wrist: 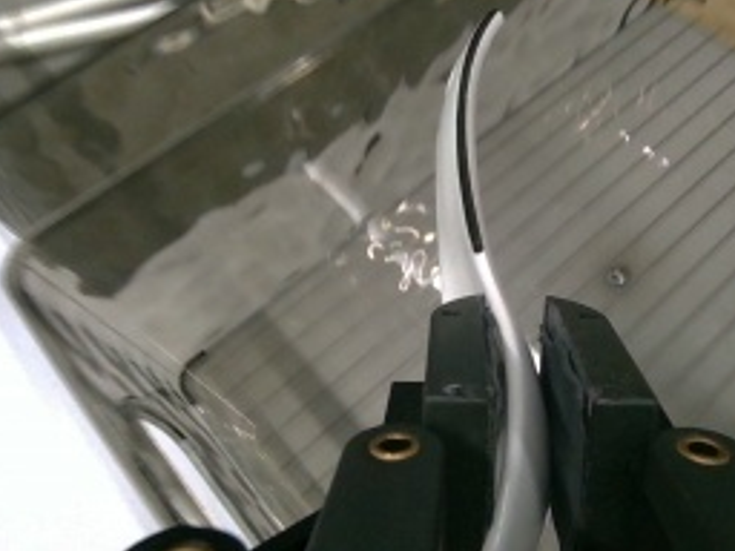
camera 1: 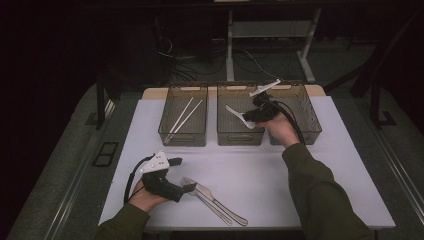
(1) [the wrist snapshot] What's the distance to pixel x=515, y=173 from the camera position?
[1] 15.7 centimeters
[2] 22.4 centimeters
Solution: 2
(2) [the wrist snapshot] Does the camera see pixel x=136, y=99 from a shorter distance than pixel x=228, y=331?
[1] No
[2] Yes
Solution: 2
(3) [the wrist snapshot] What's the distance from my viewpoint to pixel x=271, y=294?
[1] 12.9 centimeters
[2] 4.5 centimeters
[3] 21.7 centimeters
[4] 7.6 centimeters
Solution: 3
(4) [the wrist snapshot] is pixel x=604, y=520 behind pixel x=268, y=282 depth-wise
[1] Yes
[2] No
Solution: 2
